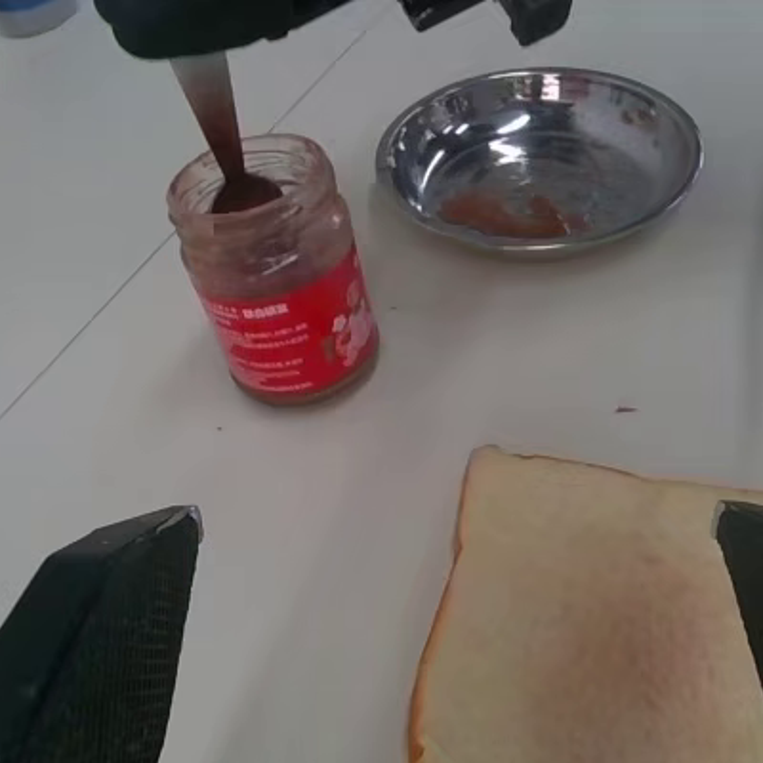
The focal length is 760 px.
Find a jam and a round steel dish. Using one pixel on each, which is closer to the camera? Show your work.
Jam: at (275, 277), depth ≈ 22.5 cm
Round steel dish: at (542, 159), depth ≈ 34.8 cm
Compare the depths: 22.5 < 34.8
Closer: jam
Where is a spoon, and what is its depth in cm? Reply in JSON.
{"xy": [220, 136], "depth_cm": 21.2}
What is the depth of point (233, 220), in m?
0.218
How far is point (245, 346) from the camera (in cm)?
24.4
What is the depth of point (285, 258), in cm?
22.3
